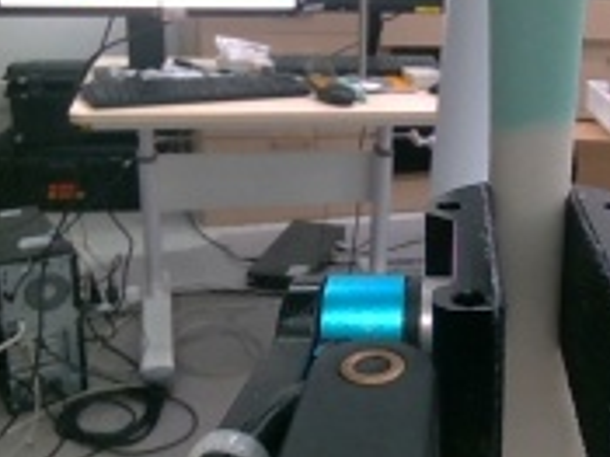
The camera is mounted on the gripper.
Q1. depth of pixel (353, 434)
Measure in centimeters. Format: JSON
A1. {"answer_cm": 6.3}

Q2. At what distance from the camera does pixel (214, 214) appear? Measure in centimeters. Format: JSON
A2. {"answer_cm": 268.6}

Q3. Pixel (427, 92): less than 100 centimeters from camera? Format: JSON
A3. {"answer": false}

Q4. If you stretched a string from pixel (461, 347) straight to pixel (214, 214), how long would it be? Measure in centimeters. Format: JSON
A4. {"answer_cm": 262.9}

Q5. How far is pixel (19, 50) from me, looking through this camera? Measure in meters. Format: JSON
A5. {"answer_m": 2.805}

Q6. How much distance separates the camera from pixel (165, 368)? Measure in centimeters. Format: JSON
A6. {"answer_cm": 176.2}

